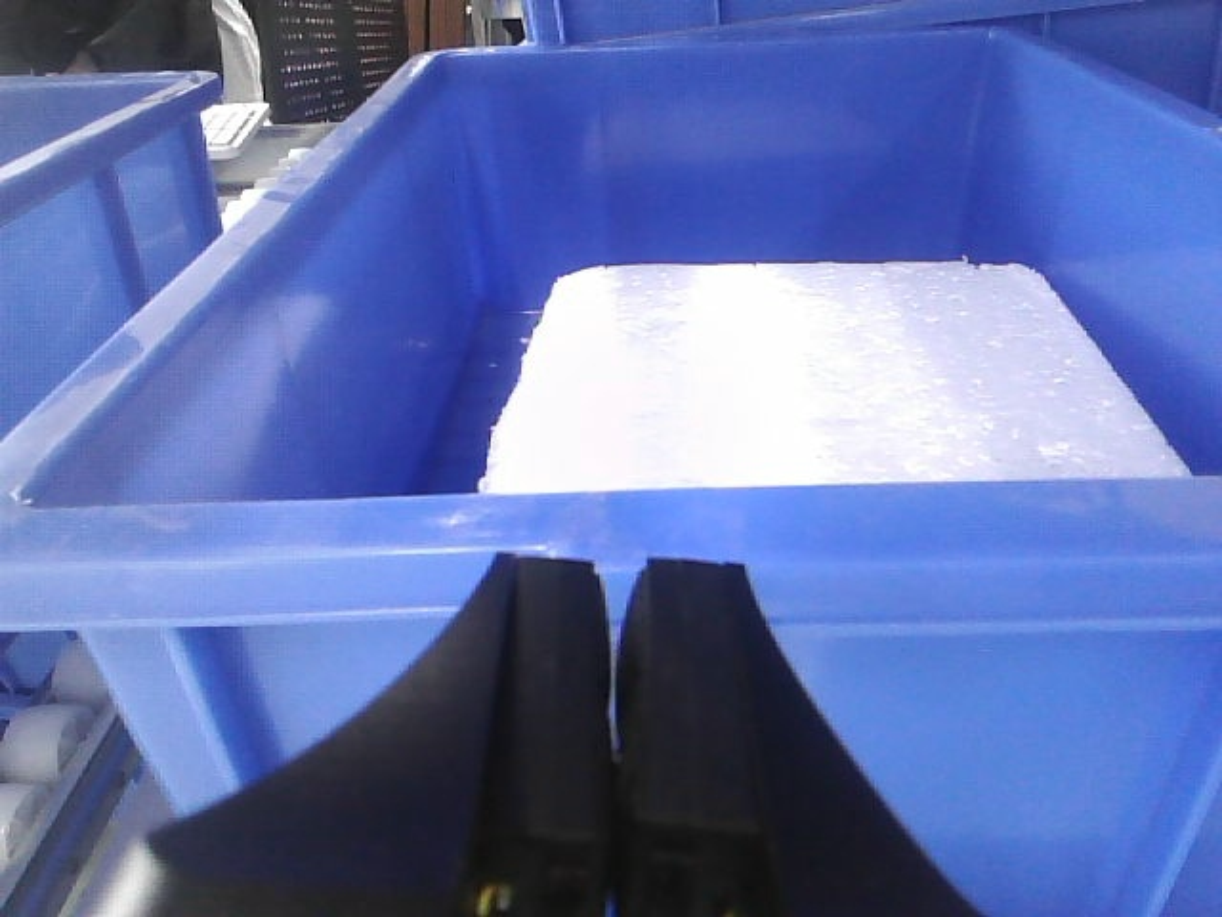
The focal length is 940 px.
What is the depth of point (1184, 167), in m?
0.35
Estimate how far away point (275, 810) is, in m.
0.07
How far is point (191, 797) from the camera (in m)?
0.21
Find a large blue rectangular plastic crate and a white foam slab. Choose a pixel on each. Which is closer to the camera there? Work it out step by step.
Large blue rectangular plastic crate: pixel (289, 383), depth ≈ 29.9 cm
White foam slab: pixel (821, 373), depth ≈ 38.3 cm
Compare the depths: 29.9 < 38.3
Answer: large blue rectangular plastic crate
